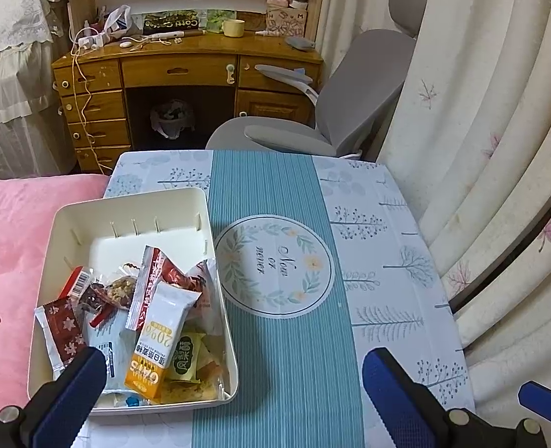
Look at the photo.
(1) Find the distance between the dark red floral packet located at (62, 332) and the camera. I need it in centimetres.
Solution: Approximately 27.6 centimetres.
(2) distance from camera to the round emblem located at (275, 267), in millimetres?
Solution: Approximately 489 millimetres.
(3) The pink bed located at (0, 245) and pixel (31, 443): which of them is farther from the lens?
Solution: The pink bed located at (0, 245).
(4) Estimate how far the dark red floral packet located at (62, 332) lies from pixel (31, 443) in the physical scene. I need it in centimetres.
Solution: Approximately 30.5 centimetres.
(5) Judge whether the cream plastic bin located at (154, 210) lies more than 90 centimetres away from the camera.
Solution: No.
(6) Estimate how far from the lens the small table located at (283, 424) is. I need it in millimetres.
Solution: Approximately 328 millimetres.
